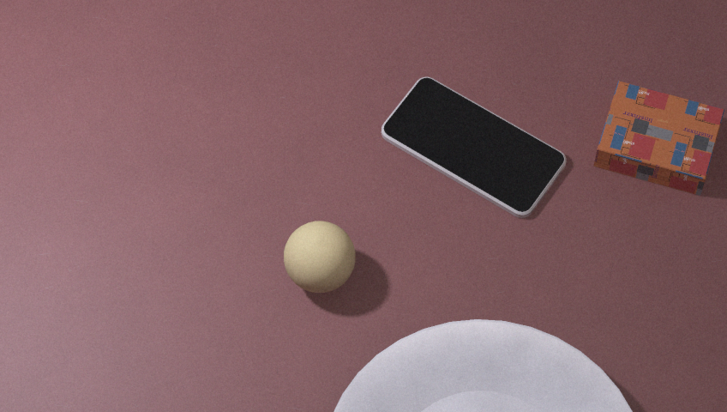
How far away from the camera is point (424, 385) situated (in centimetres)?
144.4

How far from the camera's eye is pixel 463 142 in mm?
1549

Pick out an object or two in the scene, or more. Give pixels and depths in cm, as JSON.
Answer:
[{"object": "ball", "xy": [319, 257], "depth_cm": 144.7}, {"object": "box", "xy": [658, 137], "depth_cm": 152.7}]

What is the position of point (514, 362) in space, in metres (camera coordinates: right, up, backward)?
(0.117, -0.121, -1.449)

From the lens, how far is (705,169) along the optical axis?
1.512 m

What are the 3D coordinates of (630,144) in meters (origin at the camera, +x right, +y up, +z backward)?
(0.217, 0.050, -1.524)

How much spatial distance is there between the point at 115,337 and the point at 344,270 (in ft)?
0.619

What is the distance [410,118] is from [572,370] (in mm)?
263

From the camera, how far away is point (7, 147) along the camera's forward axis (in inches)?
61.33

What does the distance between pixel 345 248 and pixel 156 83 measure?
0.248 meters

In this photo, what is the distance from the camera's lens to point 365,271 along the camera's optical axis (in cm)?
150.1

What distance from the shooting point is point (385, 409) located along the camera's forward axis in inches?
56.39

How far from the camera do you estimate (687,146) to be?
152.3 centimetres

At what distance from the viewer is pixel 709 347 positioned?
1.468 meters

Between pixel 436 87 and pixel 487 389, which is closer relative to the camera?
pixel 487 389

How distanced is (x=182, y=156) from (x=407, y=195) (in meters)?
0.190

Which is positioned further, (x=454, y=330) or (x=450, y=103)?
(x=450, y=103)
